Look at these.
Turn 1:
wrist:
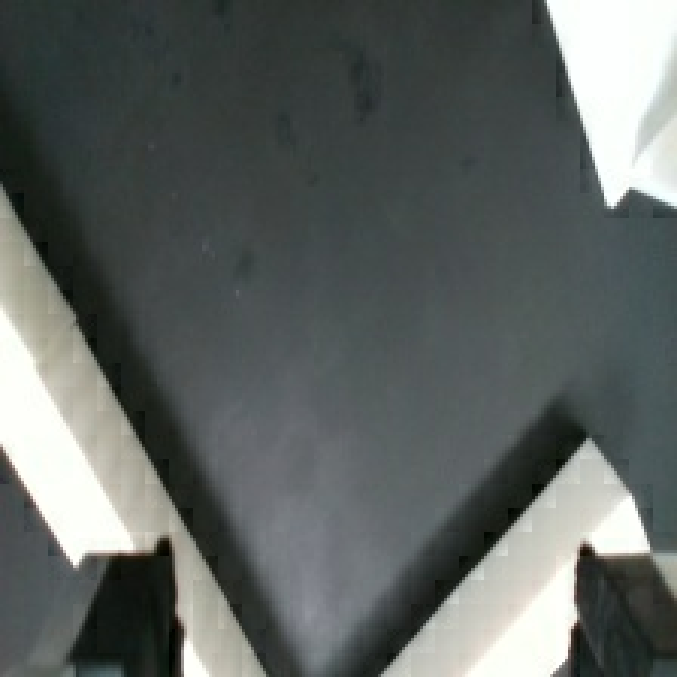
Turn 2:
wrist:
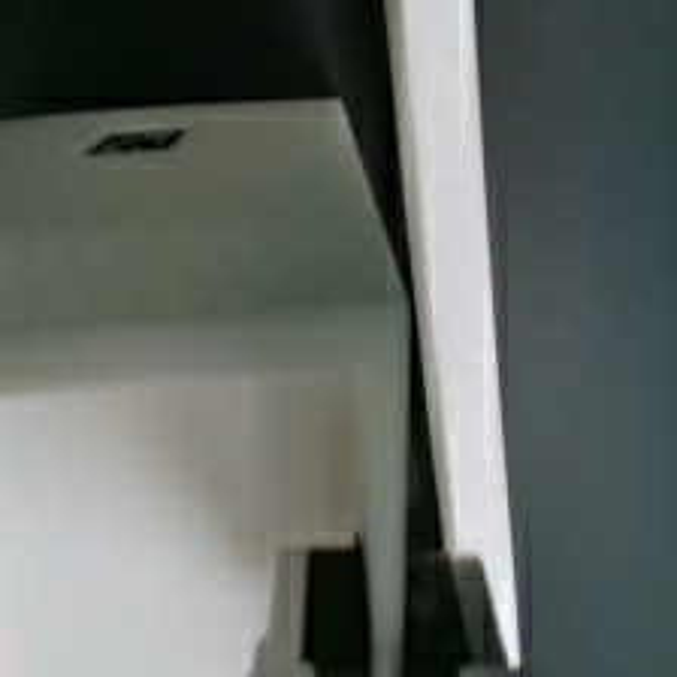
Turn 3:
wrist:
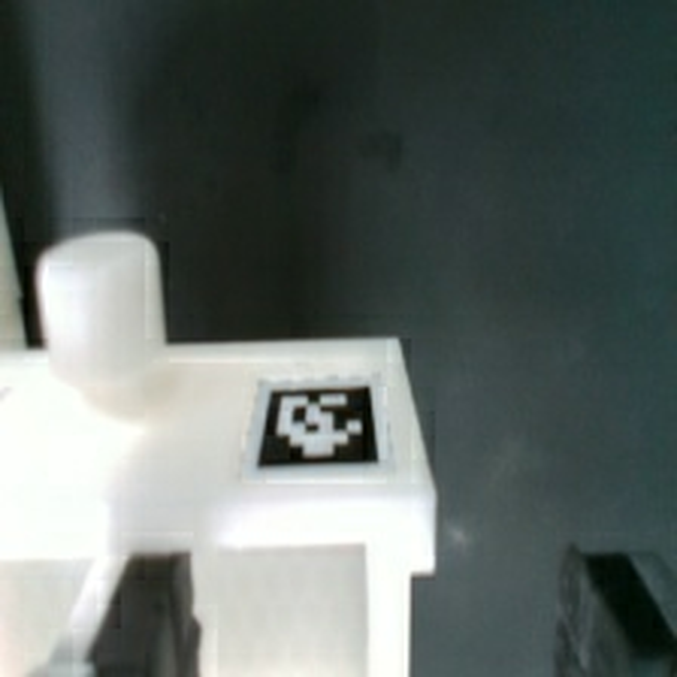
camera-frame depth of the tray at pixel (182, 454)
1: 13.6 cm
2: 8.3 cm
2

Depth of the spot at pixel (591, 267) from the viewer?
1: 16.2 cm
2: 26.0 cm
1

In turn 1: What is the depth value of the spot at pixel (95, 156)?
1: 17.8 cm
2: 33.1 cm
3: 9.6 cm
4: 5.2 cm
1

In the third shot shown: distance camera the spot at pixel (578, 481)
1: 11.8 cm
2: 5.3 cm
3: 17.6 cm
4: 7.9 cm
3

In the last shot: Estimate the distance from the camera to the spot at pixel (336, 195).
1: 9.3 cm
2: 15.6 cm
2

